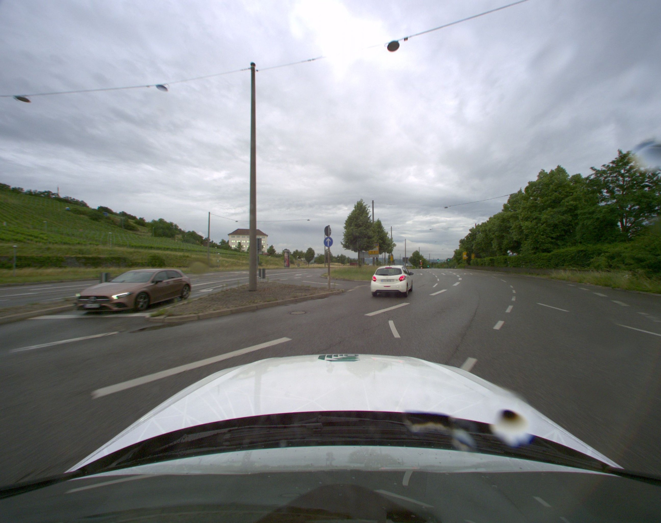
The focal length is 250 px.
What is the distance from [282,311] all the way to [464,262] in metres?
75.4

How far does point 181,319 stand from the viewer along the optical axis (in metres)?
7.02

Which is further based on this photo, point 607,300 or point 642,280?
point 642,280

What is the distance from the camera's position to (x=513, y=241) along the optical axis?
3829cm

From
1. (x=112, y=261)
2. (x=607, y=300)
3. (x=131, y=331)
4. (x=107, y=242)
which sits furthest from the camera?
(x=107, y=242)

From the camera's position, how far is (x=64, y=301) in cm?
969

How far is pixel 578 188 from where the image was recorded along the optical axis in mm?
29432

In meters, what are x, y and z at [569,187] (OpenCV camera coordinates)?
(27.95, -8.52, 29.53)

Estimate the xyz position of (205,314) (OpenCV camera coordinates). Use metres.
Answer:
(-3.88, 1.62, 7.41)

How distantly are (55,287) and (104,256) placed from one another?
147 feet

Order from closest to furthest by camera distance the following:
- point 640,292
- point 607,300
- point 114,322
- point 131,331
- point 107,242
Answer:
point 131,331
point 114,322
point 607,300
point 640,292
point 107,242

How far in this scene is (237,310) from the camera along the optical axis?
327 inches

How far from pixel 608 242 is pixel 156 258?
72.8m

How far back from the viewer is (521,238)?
35428mm

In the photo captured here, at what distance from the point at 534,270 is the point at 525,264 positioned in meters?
4.06

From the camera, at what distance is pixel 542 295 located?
1146cm

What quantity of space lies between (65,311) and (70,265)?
2081 inches

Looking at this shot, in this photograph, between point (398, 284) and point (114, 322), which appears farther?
point (398, 284)

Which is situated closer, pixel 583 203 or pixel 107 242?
pixel 583 203

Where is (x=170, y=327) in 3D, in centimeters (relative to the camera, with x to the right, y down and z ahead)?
(-465, 186, 697)

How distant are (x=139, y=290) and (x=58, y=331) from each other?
105 inches

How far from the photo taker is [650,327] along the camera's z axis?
582cm

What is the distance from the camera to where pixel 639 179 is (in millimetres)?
21198
